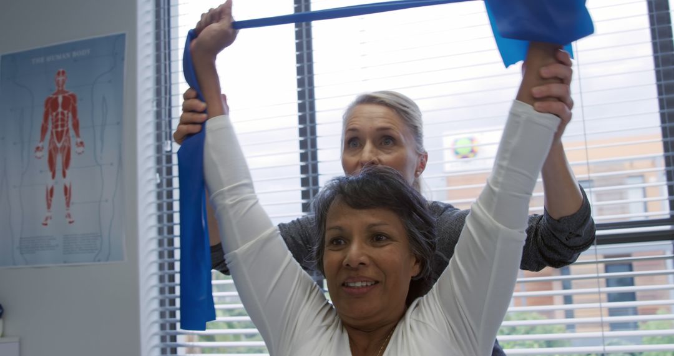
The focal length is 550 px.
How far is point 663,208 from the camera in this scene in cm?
207

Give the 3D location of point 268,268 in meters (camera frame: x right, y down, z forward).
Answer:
(-0.11, 0.15, 0.91)

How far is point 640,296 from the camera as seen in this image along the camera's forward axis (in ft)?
6.77

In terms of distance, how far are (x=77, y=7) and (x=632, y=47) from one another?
7.99 ft

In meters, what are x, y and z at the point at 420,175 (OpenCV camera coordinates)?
(0.25, -0.01, 1.62)

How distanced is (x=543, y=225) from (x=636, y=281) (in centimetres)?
128

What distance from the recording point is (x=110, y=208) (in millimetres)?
2432

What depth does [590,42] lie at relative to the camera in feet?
7.06

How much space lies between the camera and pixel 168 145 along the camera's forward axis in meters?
2.52

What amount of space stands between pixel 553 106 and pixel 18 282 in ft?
8.37

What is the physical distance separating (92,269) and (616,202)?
2.19 m

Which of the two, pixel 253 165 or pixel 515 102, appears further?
pixel 253 165

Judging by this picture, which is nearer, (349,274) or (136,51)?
(349,274)

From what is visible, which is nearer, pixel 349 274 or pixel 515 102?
pixel 515 102

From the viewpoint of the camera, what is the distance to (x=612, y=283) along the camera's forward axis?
208 centimetres

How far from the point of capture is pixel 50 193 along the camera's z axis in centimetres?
251

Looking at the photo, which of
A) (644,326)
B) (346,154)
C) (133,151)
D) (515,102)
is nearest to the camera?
(515,102)

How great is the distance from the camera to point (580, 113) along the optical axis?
2107 mm

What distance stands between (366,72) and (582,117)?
88cm

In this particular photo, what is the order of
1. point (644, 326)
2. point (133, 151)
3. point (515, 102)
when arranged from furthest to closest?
point (133, 151) > point (644, 326) > point (515, 102)

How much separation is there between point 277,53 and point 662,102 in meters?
1.59

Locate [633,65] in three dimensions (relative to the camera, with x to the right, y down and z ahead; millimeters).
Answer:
(1143, -431, 2100)

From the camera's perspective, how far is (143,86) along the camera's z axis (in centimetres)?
251
